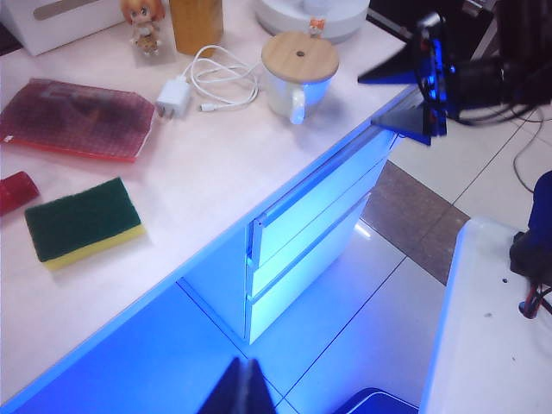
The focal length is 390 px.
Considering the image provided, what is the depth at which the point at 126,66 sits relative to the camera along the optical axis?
59.7 centimetres

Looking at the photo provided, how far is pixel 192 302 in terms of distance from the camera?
1.220 meters

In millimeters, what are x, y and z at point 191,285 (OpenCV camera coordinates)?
(-286, 239, 1214)

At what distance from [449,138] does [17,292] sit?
177.3cm

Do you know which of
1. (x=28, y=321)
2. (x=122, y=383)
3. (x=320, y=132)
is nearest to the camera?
(x=28, y=321)

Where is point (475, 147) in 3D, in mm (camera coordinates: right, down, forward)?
(868, -276, 1777)

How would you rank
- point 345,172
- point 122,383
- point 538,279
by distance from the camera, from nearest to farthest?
point 538,279, point 345,172, point 122,383

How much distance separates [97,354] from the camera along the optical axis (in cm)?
111.1

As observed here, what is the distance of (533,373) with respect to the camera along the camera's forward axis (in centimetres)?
41.7

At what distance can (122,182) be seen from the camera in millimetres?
448

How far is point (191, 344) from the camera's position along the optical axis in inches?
45.34

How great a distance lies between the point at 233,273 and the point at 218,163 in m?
0.321

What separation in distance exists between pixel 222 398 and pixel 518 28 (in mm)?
476

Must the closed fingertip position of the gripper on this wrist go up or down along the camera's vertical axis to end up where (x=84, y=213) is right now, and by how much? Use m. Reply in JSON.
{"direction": "up", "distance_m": 0.032}

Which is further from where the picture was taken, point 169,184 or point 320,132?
point 320,132

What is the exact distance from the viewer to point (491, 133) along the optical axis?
6.022 ft

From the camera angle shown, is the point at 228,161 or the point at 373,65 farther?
the point at 373,65

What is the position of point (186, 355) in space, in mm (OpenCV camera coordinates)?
(-279, 426, 1134)

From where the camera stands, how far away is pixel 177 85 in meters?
0.552

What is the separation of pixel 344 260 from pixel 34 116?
3.471ft

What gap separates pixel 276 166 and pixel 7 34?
1.567ft

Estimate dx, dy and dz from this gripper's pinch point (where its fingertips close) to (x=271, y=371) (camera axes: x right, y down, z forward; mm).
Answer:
(-26, 435, 1042)

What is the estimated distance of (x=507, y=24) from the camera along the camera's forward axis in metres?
0.417

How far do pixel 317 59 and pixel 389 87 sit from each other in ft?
0.548

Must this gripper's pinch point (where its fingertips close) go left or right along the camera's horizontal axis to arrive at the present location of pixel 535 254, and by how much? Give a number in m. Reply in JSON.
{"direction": "right", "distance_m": 0.288}

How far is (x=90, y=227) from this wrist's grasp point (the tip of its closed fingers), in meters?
0.372

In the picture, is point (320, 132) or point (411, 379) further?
point (411, 379)
